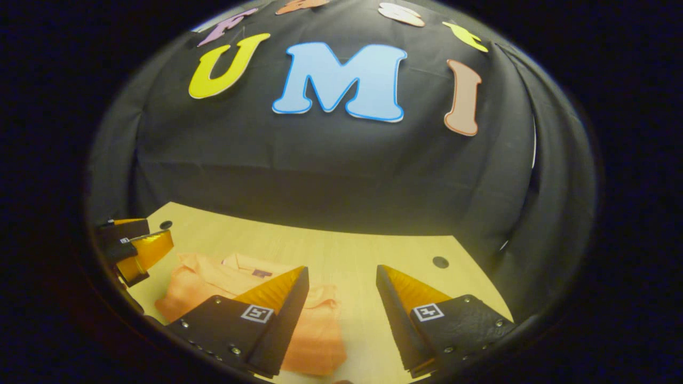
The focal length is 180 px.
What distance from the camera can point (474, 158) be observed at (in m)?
0.40

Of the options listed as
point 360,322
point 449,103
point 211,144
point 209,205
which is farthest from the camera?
point 209,205

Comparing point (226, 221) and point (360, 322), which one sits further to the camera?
point (226, 221)

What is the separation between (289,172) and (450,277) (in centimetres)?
52.5

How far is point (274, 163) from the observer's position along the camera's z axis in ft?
1.40

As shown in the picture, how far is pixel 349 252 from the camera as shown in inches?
15.71

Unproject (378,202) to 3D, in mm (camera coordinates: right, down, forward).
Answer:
(101, 19, 471)

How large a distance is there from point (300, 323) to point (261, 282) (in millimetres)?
121

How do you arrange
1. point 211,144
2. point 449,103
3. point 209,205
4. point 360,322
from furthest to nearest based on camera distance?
point 209,205
point 211,144
point 449,103
point 360,322

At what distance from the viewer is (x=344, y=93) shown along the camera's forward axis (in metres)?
0.36

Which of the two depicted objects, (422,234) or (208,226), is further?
(422,234)

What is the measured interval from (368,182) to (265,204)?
305mm

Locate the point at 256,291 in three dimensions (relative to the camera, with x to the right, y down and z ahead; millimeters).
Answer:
(-60, 75, 90)

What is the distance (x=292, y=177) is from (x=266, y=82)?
33.2 centimetres

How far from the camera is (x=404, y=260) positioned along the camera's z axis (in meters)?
0.38

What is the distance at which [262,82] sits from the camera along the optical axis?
336 millimetres

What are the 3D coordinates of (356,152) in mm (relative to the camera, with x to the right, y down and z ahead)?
(38, -128, 422)

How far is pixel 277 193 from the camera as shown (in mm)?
457

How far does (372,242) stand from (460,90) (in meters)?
0.58

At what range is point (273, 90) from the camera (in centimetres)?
35.1

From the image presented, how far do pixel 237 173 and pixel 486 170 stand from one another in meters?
0.78

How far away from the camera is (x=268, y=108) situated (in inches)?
14.61

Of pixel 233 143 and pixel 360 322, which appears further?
pixel 233 143
